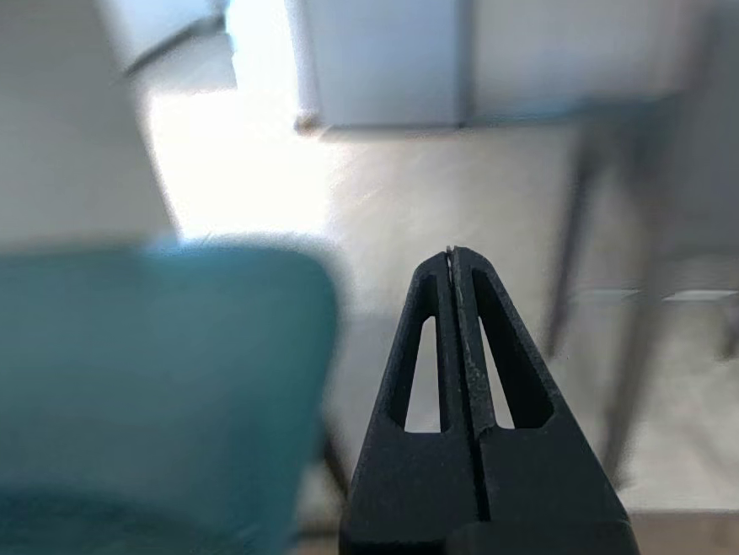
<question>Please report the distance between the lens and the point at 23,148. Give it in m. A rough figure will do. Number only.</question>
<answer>0.95</answer>
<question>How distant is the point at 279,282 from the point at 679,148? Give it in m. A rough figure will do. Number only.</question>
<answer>0.42</answer>
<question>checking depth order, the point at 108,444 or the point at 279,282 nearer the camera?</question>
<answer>point at 108,444</answer>
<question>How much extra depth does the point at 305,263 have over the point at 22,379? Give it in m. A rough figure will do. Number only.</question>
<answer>0.10</answer>
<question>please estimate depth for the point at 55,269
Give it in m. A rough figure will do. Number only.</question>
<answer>0.50</answer>
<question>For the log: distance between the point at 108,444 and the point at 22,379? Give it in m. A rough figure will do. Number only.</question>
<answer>0.10</answer>
